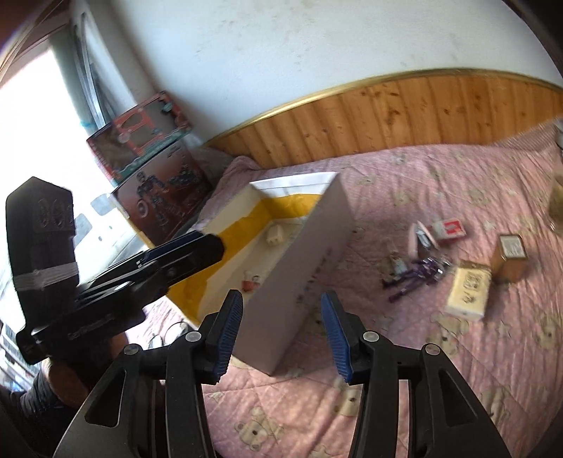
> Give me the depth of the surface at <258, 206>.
Approximately 0.502 m.
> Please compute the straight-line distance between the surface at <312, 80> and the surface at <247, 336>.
Approximately 0.679 m.
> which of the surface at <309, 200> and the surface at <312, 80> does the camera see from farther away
The surface at <312, 80>.
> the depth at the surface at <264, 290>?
Approximately 0.225 m.
